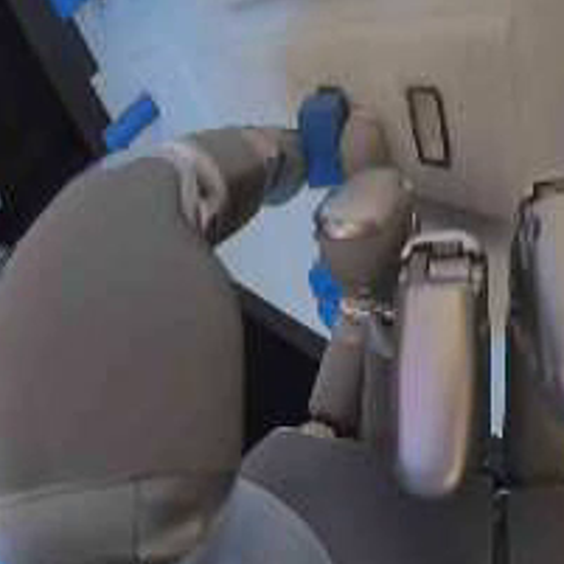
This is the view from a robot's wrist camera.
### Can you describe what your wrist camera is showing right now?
A jointed, grey-brown robotic hand fills much of the view, with its thumb and a finger closed around a small object. Other similar objects lie on a pale surface behind it, and a tan surface with a dark outline is at the upper right.

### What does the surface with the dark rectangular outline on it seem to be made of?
Cardboard or wood, perhaps

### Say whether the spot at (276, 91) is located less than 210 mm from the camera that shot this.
Yes

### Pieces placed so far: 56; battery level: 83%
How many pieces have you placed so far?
I have placed 56 pieces so far.

